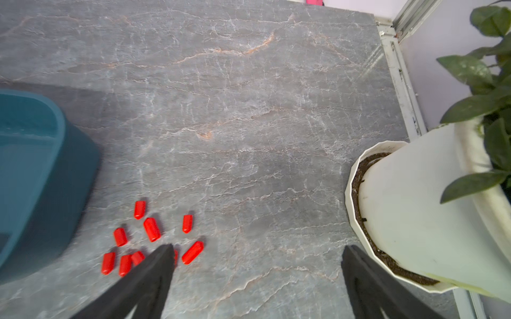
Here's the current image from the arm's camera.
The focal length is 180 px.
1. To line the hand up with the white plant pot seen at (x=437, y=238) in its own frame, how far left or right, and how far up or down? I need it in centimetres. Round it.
right 15 and down 3
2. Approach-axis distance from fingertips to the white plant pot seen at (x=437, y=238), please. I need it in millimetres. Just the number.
40
